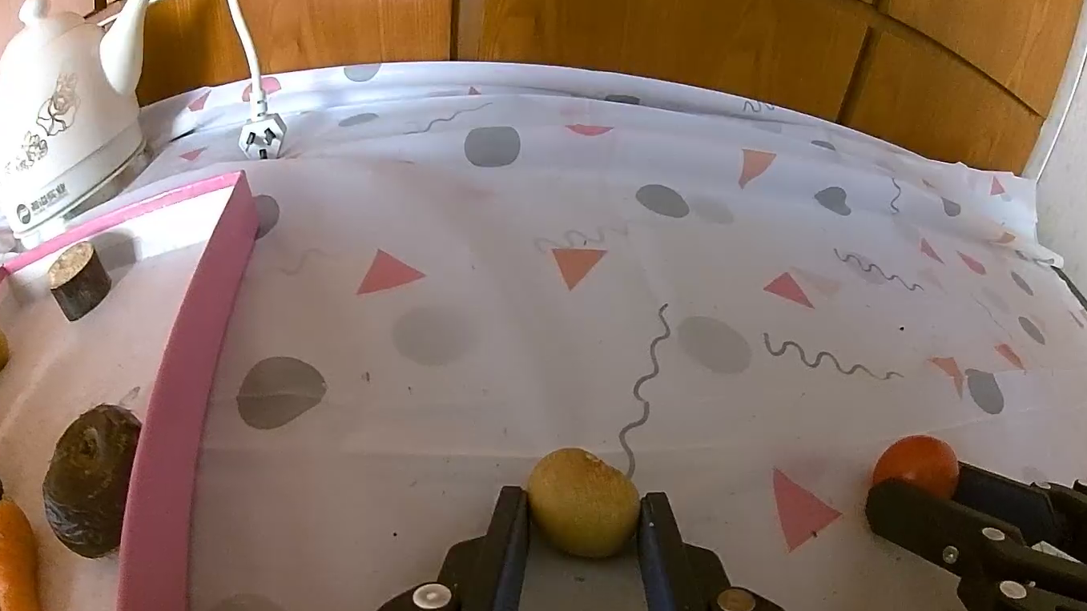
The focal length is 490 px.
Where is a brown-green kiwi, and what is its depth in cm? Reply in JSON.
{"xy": [583, 510], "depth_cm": 10.9}
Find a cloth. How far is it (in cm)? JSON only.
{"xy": [544, 314], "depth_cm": 17.9}
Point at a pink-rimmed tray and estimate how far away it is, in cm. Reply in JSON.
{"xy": [175, 410], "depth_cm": 9.6}
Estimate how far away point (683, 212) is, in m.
0.26
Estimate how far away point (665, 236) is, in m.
0.23
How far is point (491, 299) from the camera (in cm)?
18.0
